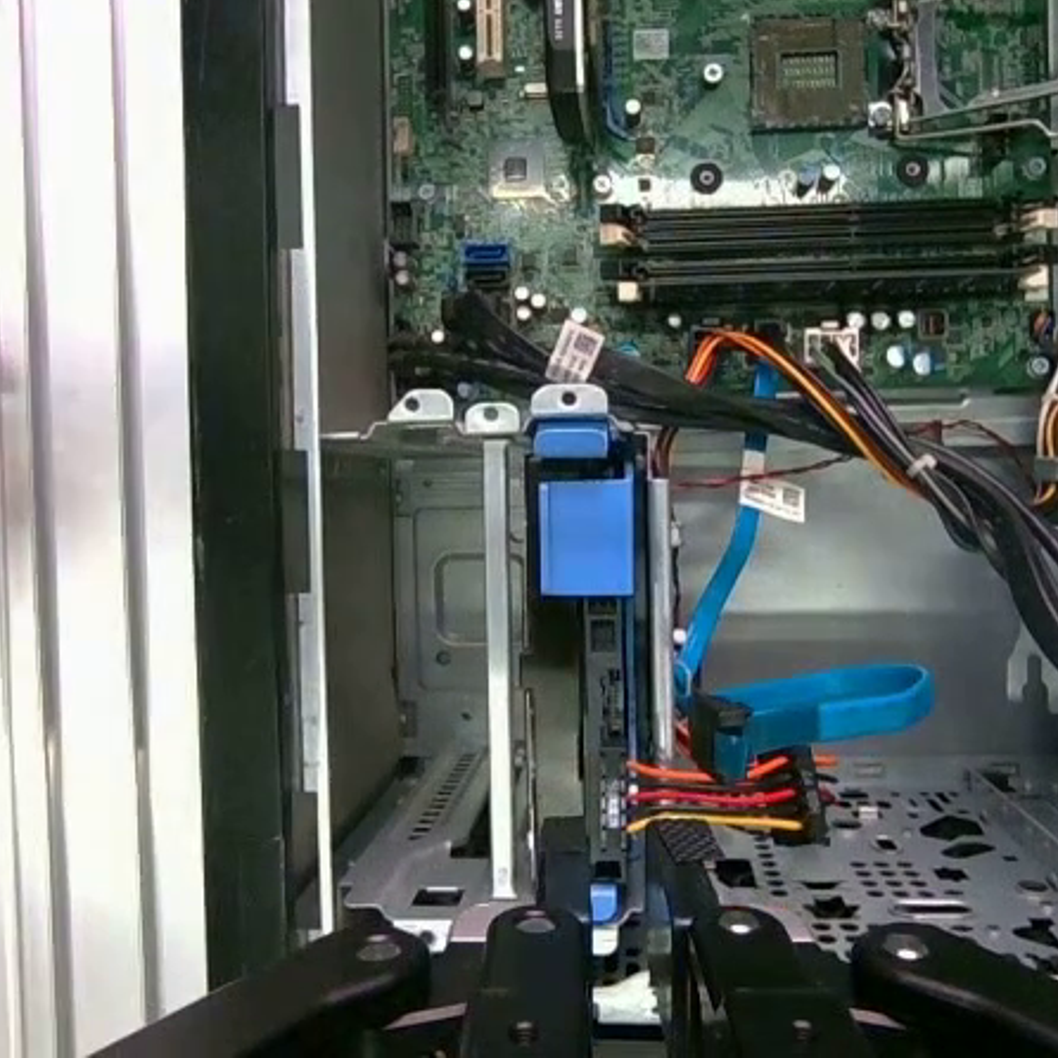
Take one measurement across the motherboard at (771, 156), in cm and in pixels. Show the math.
Real span ≈ 24.6 cm
Opposite edges: (390, 156), (1054, 156)
Span in pixels = 1054 − 390 = 664 px
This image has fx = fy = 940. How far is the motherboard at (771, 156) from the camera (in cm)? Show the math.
Distance from the camera = focal length × real span ÷ span in pixels = 940 × 24.6 ÷ 664 = 34.8 cm
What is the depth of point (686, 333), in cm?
34.9
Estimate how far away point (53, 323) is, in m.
0.39
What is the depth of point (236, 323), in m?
0.20
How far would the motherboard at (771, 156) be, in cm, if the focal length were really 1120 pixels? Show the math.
Distance from the camera = focal length × real span ÷ span in pixels = 1120 × 24.6 ÷ 664 = 41.5 cm
